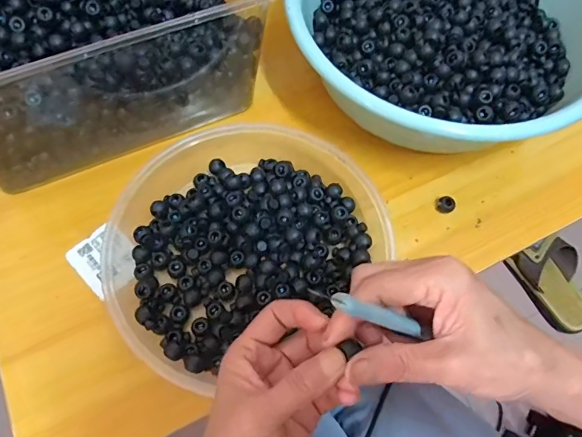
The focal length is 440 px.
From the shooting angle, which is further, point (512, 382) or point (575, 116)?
point (575, 116)

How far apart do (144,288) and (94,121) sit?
0.151m

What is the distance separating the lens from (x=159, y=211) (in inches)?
15.10

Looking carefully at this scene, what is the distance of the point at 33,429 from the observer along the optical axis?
12.60 inches

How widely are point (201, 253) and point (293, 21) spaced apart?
0.213 meters

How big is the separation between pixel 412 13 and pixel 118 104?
11.08 inches

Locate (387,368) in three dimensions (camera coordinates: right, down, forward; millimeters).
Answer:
(49, 76, 219)

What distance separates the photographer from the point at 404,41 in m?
0.403

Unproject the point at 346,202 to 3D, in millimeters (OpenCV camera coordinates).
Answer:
(50, -14, 390)

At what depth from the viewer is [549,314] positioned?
2.798ft

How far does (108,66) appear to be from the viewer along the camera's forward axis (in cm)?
33.2

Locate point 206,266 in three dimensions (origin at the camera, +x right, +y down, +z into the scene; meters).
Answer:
(-0.071, 0.040, 0.366)

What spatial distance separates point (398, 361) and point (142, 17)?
14.91 inches

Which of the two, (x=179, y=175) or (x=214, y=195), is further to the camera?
(x=179, y=175)

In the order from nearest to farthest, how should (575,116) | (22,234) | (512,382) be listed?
(512,382)
(575,116)
(22,234)

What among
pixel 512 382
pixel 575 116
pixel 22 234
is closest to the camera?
pixel 512 382

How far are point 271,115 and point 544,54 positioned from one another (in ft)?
0.894

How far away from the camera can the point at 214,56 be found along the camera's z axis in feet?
1.226

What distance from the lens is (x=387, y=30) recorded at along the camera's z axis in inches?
16.45

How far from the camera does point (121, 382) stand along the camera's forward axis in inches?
14.60

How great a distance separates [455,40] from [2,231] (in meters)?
0.448

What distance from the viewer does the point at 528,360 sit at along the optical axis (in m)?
0.215
